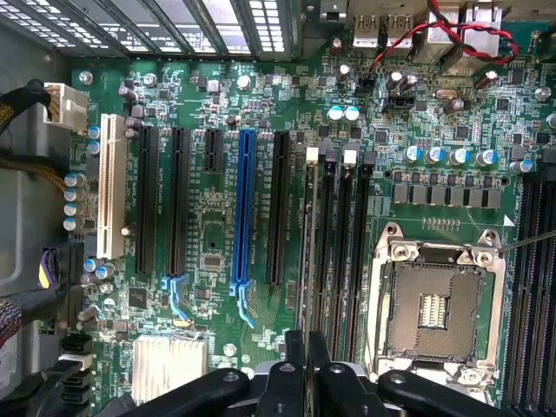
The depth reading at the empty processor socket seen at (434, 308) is 203 mm.
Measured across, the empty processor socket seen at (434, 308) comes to 50 mm.
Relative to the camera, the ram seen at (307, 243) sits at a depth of 207 mm.
